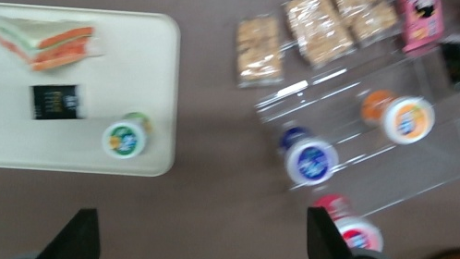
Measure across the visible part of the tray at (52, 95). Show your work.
Physical size ≈ 26.7 cm
Edges: (48, 169), (57, 8)
Size in the image = √((57 − 48)² + (169 − 8)²) = 161 px
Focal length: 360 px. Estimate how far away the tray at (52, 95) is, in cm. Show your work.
Distance = focal length × physical size / size in the image = 360 × 26.7 / 161 = 59.7 cm
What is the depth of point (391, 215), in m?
0.625
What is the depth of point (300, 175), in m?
0.431
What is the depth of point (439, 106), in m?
0.601
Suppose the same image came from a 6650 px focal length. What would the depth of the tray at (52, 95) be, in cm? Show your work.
Distance = focal length × physical size / size in the image = 6650 × 26.7 / 161 = 1102.8 cm
